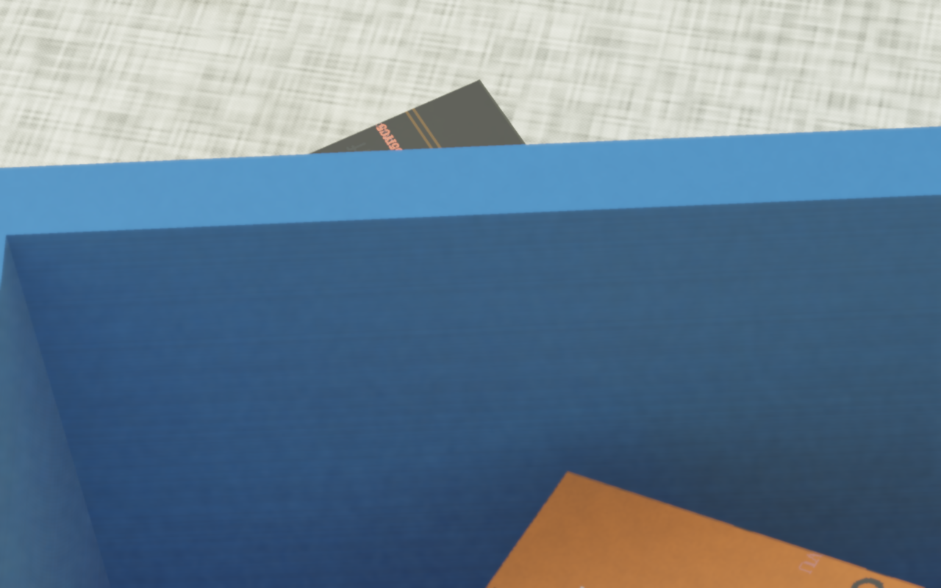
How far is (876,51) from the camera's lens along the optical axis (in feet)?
2.13

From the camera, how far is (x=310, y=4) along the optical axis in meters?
0.67

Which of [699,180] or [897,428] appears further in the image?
[897,428]

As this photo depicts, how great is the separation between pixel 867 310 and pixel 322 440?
0.09 metres

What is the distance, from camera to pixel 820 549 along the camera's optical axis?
0.49 meters

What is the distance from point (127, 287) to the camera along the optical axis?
42.5 cm

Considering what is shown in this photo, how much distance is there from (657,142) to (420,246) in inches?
1.47

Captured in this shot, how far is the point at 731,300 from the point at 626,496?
34 millimetres

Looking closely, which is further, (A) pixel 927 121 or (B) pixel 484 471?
(A) pixel 927 121

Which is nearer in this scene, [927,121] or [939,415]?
[939,415]

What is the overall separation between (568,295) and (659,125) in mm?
218

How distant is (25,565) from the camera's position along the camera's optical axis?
41.9cm

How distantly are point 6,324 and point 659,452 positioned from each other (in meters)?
0.11

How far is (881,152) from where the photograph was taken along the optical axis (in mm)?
415

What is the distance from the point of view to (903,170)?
0.41m

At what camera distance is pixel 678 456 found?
46.3 centimetres

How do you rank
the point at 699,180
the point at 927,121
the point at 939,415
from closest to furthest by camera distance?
the point at 699,180 < the point at 939,415 < the point at 927,121

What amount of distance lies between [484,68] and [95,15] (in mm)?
92

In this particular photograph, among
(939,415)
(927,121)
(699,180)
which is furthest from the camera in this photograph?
(927,121)

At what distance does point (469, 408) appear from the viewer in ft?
1.48

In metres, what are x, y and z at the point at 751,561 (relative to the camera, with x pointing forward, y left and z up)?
(0.423, -0.041, -0.039)

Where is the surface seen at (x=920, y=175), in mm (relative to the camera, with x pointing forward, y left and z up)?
(412, -64, 17)

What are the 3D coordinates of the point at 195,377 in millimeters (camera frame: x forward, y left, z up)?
(444, 42, -13)
